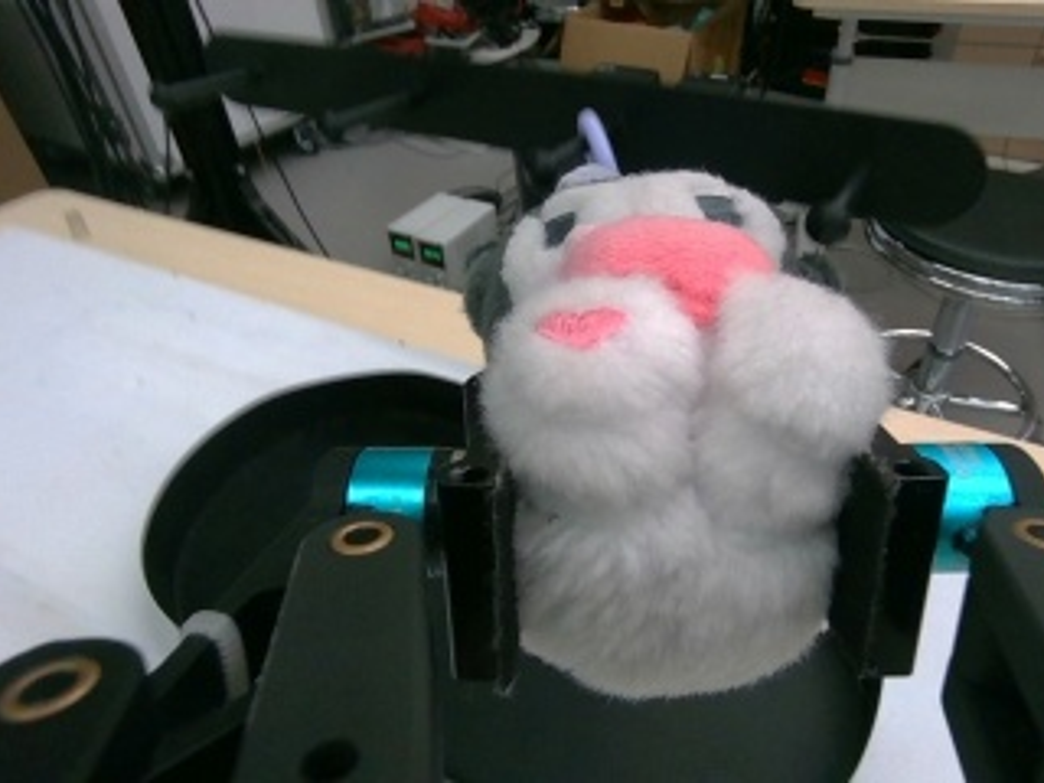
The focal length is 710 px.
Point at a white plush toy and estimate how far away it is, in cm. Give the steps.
Pixel: (686, 376)
Edges: (494, 435), (869, 435)
Size in pixels = 869 - 494 = 375 px
Physical size ~ 4.2 cm
Depth = focal length * physical size / size in pixels = 710 * 4.2 / 375 = 8.0 cm
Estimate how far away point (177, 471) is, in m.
0.306
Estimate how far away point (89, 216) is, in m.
0.612
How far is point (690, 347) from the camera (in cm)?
7.7
